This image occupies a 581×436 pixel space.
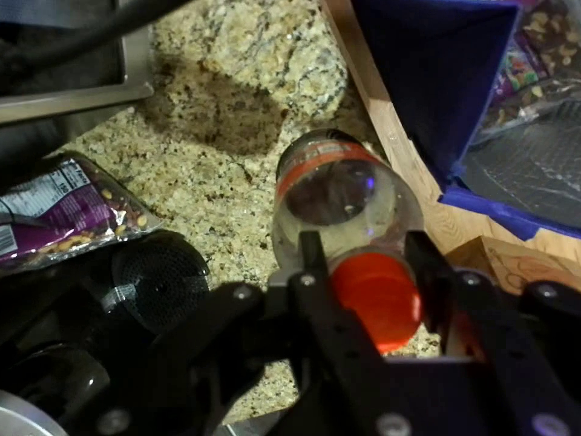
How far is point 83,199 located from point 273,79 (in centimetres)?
23.9

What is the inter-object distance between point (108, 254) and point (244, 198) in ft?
0.584

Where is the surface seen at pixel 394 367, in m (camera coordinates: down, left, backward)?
(0.031, -0.022, -0.093)

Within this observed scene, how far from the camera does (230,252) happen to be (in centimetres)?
53.8

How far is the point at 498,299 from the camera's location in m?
0.118

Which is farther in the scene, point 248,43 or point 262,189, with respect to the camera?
point 262,189

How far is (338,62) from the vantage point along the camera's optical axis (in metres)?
0.445

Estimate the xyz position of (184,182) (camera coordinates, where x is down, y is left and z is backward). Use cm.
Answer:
(-4.1, 12.4, -51.7)

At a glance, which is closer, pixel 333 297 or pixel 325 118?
pixel 333 297

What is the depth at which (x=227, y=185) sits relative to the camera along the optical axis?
0.508 metres

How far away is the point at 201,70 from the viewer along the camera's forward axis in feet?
1.540

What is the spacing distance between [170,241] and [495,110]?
0.442 metres

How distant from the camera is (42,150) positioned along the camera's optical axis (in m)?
0.494

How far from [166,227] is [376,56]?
1.020 ft

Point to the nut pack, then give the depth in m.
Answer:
[549, 69], 0.540 m

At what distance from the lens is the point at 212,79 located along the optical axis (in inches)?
18.53

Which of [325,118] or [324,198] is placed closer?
[324,198]

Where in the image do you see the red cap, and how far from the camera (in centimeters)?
[377, 300], 13.6 centimeters

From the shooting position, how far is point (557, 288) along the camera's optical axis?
0.398 ft
